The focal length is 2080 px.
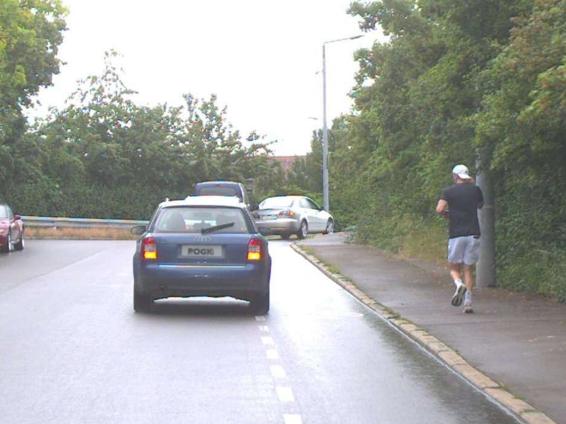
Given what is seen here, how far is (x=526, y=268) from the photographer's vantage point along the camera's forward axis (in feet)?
108

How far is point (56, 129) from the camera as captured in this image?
7567 centimetres

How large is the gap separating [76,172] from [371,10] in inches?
1452

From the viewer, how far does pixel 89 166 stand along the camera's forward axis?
255 feet

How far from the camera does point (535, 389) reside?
1597 centimetres

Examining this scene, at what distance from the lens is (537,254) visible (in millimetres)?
32572

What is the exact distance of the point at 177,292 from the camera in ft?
82.8

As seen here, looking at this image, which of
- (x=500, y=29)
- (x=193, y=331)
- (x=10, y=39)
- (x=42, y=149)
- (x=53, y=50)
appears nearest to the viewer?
(x=193, y=331)

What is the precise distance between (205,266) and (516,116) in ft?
15.1

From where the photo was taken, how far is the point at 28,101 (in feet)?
219

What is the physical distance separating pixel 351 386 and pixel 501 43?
13.4m

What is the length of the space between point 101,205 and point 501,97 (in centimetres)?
5001

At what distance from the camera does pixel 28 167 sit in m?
74.8

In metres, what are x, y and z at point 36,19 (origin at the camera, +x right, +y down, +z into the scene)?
(-6.36, -4.94, 53.58)

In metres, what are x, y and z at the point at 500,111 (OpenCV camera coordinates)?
(3.10, -1.43, 29.88)

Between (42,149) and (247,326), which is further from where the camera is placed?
(42,149)

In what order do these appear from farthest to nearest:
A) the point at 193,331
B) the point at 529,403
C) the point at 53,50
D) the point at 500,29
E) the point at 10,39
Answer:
the point at 53,50 > the point at 10,39 > the point at 500,29 > the point at 193,331 > the point at 529,403

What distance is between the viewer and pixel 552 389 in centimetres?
1595

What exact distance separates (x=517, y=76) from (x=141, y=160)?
53.9 metres

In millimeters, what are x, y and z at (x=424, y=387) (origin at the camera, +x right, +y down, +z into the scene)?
(1115, 1382, 16478)

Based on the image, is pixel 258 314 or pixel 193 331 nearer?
pixel 193 331

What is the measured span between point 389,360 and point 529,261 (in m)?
13.6

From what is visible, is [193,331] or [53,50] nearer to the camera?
[193,331]
